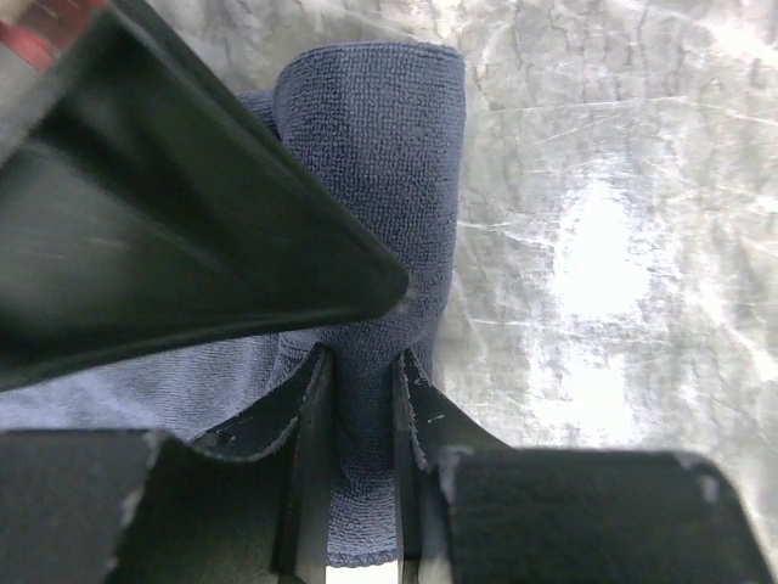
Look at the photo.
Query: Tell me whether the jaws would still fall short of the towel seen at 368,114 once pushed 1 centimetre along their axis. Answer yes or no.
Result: yes
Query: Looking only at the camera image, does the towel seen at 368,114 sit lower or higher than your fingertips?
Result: higher
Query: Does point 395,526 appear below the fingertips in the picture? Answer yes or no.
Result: yes
